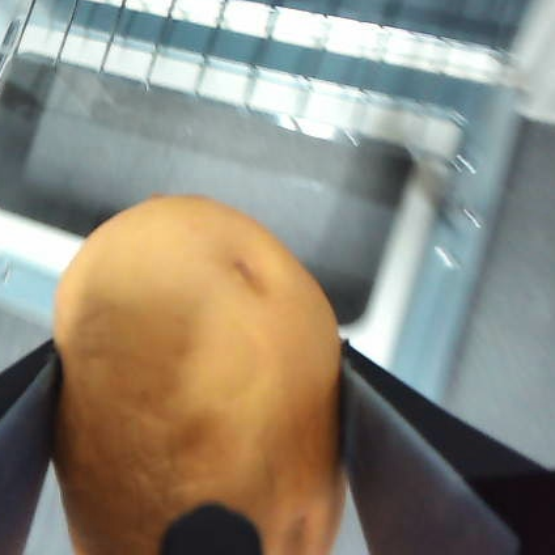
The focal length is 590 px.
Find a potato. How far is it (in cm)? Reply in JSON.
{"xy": [200, 378], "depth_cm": 9.9}
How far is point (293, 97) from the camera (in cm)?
29.2
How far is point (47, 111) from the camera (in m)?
0.363
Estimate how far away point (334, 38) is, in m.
0.275
